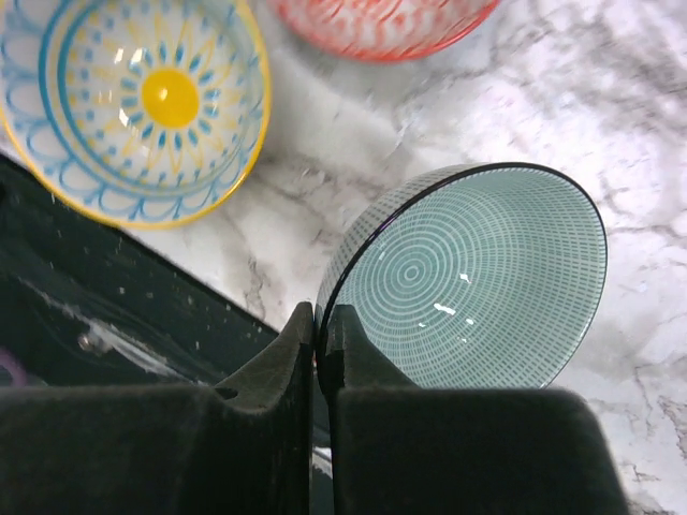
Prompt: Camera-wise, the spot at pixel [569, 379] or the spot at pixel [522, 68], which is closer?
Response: The spot at pixel [522, 68] is closer to the camera.

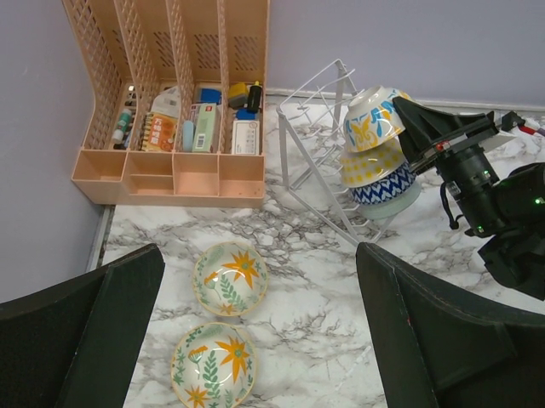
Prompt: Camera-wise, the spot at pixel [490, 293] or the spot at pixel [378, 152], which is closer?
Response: The spot at pixel [378, 152] is closer to the camera.

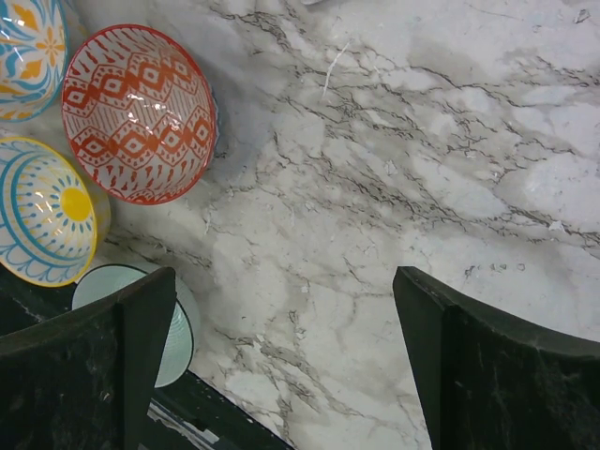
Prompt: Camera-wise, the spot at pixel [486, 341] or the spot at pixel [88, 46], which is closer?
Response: The spot at pixel [486, 341] is closer to the camera.

